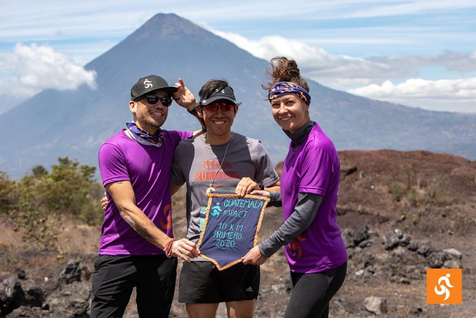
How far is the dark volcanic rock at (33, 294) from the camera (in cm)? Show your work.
Edge pixels: (32, 280), (32, 306)
Actual size ≈ 31.1 cm
Apparent size = 306 - 280 = 26 px
Focal length ≈ 520 px
Depth = focal length · actual size / apparent size = 520 · 31.1 / 26 = 622.0 cm
